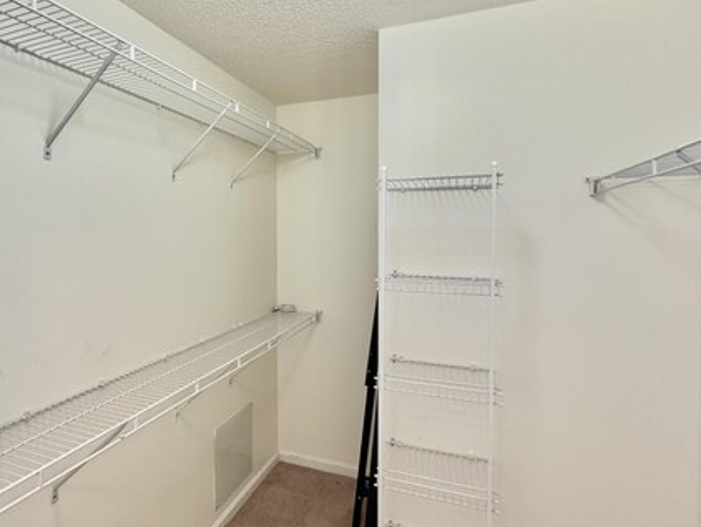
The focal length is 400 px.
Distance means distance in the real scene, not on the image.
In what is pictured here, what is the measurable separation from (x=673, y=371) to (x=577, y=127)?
36.6 inches

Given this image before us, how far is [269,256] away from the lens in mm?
2670

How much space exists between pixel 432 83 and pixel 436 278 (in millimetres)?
831

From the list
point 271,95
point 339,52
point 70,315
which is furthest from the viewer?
point 271,95

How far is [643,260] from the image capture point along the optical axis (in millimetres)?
1620

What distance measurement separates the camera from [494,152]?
171cm

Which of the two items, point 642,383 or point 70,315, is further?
point 642,383

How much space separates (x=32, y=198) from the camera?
1061 mm

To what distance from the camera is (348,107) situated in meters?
2.58

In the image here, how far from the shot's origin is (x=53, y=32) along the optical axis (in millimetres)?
955

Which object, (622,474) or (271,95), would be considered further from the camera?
(271,95)

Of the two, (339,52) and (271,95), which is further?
(271,95)

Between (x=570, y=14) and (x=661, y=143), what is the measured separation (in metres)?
0.58

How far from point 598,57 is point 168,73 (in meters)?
1.61

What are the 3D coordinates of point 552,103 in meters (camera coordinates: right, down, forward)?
(0.75, -0.63, 1.65)

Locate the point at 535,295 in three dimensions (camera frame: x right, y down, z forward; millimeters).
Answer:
(697, 112, 1715)

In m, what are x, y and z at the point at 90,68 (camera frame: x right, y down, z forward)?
(-0.88, -0.66, 1.19)

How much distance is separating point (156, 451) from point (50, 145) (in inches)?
50.6

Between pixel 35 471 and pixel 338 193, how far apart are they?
2.13 meters

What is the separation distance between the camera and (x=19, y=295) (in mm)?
1035

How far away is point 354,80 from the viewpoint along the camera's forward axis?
7.59 ft

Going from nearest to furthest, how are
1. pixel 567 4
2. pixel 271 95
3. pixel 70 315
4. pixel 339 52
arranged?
pixel 70 315 < pixel 567 4 < pixel 339 52 < pixel 271 95

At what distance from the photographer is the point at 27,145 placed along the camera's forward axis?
1.04 m
